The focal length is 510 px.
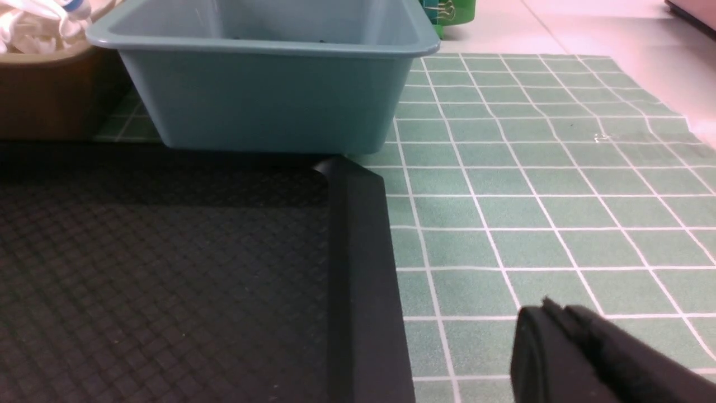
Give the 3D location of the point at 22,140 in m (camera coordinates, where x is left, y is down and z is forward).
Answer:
(0.272, -0.056, 0.401)

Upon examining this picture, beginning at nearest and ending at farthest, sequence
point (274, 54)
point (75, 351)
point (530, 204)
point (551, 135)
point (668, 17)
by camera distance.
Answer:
point (75, 351) < point (274, 54) < point (530, 204) < point (551, 135) < point (668, 17)

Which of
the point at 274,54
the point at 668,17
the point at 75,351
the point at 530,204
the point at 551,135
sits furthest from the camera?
the point at 668,17

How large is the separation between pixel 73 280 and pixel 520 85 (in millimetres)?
476

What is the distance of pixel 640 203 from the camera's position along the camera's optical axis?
1.321 feet

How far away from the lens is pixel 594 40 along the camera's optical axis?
71.0cm

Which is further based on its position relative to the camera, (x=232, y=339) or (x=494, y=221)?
(x=494, y=221)

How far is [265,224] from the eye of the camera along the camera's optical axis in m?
0.352

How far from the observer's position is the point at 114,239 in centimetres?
33.2

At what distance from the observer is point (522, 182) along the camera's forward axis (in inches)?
16.41

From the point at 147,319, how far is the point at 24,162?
202 millimetres

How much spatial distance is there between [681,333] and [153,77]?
14.39 inches

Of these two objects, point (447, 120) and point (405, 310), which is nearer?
point (405, 310)

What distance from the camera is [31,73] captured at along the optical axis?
1.122ft

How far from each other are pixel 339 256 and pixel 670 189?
0.964ft

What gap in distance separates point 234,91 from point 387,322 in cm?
19.7

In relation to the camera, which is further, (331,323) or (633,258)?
(633,258)

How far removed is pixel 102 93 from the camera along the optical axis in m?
0.415

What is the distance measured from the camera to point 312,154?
40.4cm

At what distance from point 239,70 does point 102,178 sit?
0.461 feet

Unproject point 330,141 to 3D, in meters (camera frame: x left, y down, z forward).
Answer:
(0.030, -0.054, 0.394)

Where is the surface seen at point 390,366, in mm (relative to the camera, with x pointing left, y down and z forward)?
(-10, 72, 235)

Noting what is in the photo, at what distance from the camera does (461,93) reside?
549 mm
